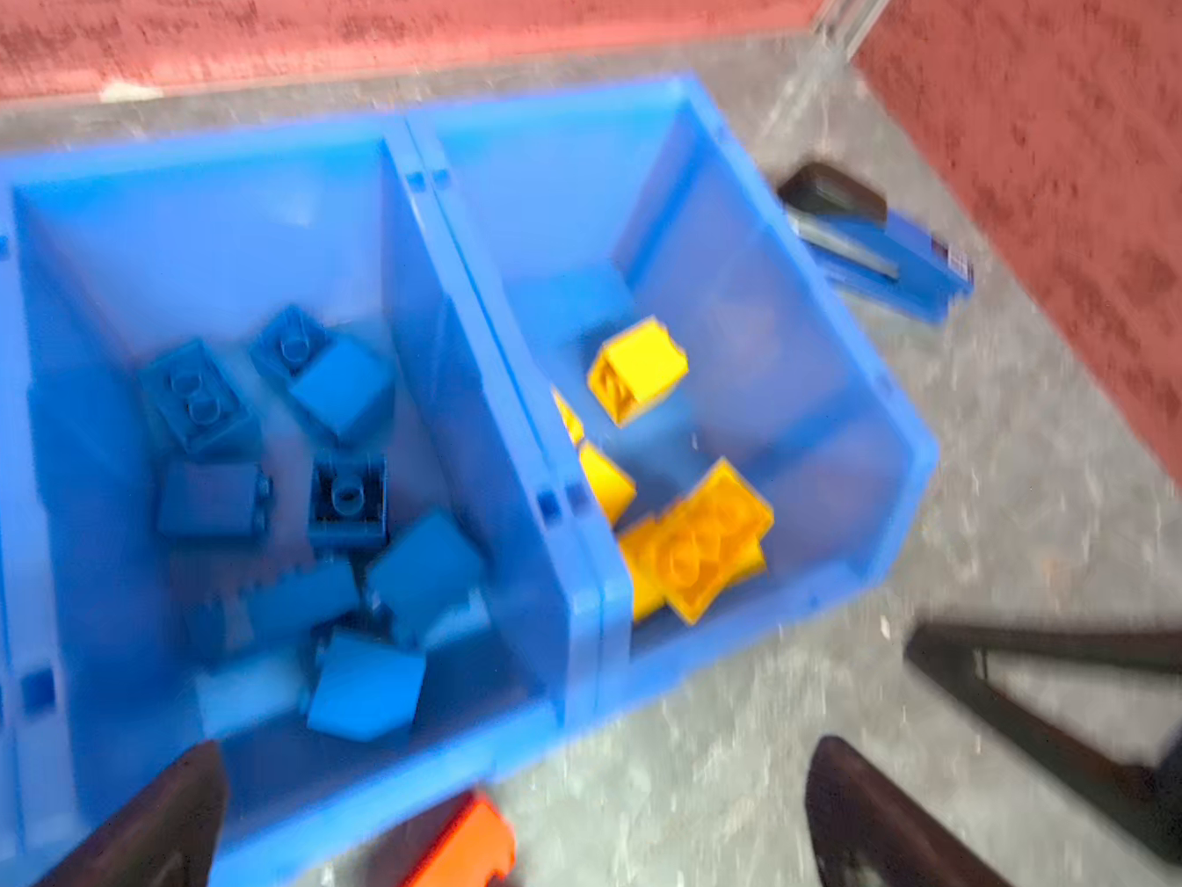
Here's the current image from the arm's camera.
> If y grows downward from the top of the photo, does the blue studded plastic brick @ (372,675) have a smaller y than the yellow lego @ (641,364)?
no
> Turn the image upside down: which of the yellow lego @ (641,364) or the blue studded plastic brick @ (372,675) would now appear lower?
the yellow lego
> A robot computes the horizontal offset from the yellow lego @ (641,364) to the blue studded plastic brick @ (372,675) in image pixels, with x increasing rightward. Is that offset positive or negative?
negative
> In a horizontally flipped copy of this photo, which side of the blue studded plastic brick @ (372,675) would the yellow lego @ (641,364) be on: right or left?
left
